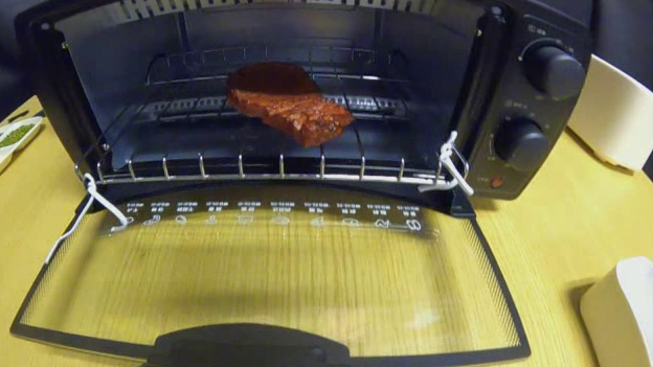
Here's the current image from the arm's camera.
For this image, determine the depth of the black toaster oven located at 306,79. A rough figure will do. Use a full sentence.

The black toaster oven located at 306,79 is at a depth of 22 centimetres.

For this image, determine the depth of the dark handle located at 251,356. A rough figure will do. Use a full sentence.

The dark handle located at 251,356 is at a depth of 11 centimetres.

For this image, determine the depth of the spot at pixel 215,219. A rough figure will do. Use a full sentence.

The spot at pixel 215,219 is at a depth of 23 centimetres.

For this image, determine the depth of the spot at pixel 67,108. A rough figure will do. Use a full sentence.

The spot at pixel 67,108 is at a depth of 17 centimetres.

